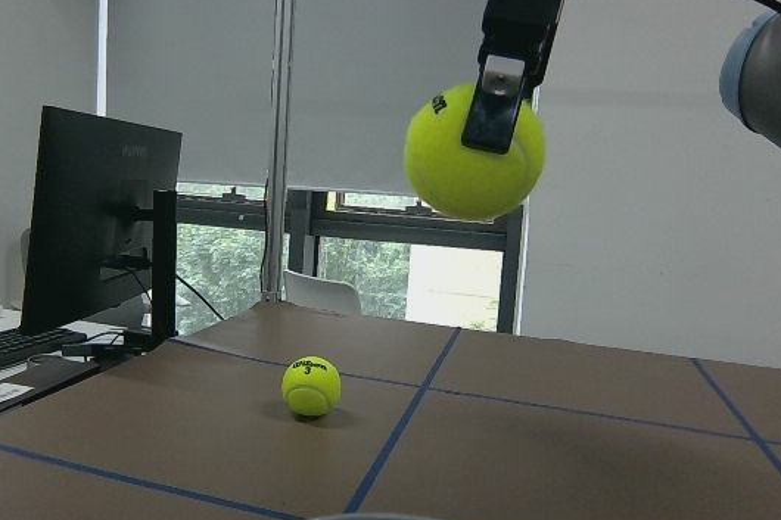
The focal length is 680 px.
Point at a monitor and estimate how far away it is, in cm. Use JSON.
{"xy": [103, 226], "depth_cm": 110.3}
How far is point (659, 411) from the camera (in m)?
0.887
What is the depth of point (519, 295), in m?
2.438
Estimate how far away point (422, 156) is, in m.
0.324
